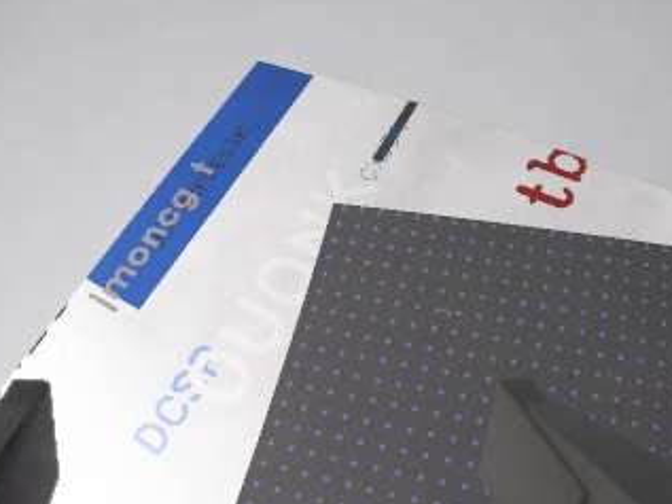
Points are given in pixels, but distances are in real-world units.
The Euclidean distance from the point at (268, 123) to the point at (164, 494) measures 21 centimetres.
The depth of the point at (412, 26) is 167 centimetres.
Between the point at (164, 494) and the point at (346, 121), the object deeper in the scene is the point at (346, 121).
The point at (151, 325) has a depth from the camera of 32 centimetres.
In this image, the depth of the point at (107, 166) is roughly 161 centimetres.
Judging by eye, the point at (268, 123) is 38 centimetres from the camera.
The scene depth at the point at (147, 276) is 34 centimetres.
